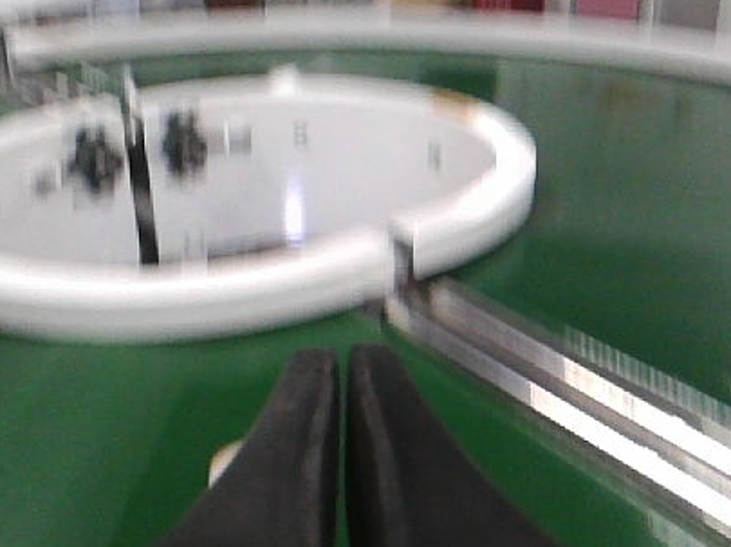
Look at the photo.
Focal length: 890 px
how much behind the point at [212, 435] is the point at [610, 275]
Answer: ~195 millimetres
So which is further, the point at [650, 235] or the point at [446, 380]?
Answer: the point at [650, 235]
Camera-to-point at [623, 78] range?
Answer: ~1360 millimetres
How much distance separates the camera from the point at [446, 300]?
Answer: ~713 millimetres
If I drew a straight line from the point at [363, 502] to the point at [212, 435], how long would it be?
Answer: ~471 millimetres
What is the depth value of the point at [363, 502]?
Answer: ~102 millimetres
